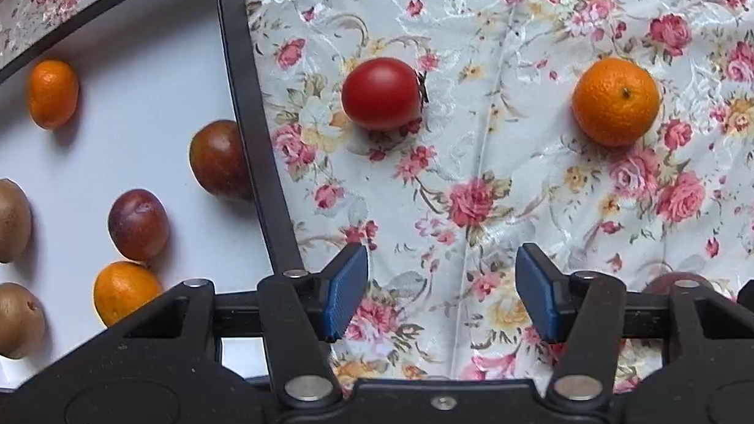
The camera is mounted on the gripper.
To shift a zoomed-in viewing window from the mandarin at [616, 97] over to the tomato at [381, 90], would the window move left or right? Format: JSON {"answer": "left"}
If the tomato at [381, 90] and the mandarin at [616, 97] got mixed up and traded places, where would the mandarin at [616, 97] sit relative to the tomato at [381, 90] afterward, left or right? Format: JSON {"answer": "left"}
